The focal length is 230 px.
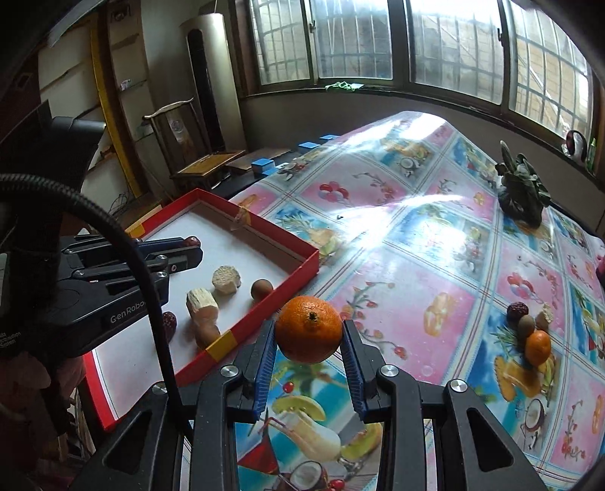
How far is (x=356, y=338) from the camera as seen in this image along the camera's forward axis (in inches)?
3.89

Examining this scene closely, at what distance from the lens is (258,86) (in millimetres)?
1568

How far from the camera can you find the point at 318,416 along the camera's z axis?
0.146 meters

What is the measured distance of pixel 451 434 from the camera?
0.046m

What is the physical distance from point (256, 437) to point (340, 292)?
0.497ft

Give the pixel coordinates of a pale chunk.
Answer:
(545, 316)

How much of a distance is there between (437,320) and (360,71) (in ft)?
5.516

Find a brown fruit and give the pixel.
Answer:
(526, 325)

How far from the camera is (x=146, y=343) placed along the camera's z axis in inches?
7.25

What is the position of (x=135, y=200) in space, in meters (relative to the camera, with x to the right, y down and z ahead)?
(-1.452, -0.588, 1.558)

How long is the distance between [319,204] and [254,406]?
301mm

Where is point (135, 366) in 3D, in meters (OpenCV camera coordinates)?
(-0.163, 0.095, 0.166)

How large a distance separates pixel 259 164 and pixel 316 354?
0.400 m

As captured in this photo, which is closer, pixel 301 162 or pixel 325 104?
pixel 301 162

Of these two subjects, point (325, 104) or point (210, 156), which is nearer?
point (325, 104)

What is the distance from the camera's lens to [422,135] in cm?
38.8

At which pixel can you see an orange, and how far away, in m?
[308, 328], 0.101 m

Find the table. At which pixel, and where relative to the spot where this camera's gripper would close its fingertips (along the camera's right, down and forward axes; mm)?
(397, 272), offset (97, -32, 104)

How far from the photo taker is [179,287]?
0.231 m

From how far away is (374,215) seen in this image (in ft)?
1.008

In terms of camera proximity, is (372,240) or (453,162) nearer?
(372,240)
